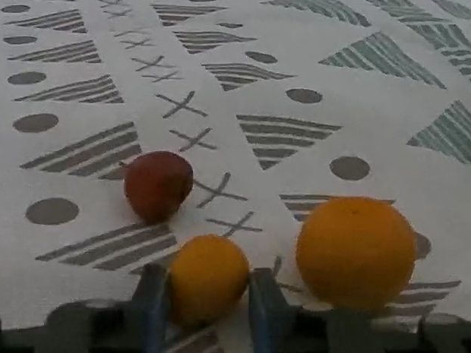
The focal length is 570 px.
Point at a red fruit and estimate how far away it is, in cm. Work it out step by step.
Position in the image: (159, 186)
Edges: (130, 207), (184, 159)
Size in pixels = sqrt((184 - 130)**2 + (207 - 159)**2) = 72 px
True size ~ 2.5 cm
Depth = focal length * true size / size in pixels = 570 * 2.5 / 72 = 19.8 cm
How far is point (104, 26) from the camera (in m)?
0.320
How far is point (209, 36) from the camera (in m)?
0.323
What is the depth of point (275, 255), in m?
0.192
